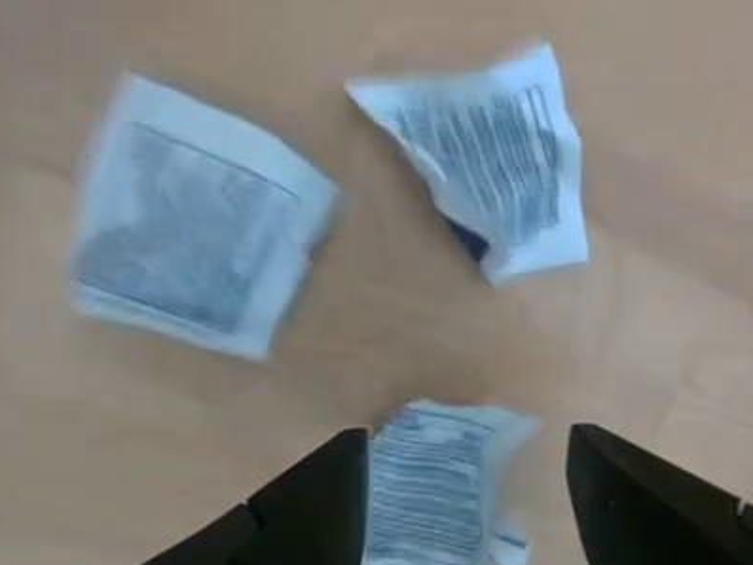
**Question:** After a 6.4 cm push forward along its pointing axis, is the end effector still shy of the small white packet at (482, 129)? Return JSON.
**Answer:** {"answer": false}

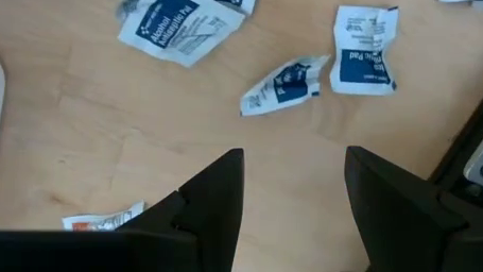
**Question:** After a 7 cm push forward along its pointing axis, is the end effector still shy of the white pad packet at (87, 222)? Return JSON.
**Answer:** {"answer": true}

